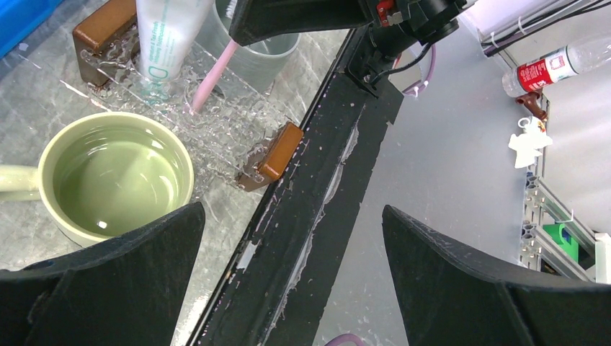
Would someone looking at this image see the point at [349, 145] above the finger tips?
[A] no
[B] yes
B
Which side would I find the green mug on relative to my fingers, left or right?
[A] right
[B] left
B
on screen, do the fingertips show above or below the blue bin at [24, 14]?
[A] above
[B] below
B
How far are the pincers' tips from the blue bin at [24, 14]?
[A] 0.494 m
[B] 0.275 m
B
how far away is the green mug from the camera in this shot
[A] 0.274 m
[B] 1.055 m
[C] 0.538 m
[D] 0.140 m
A
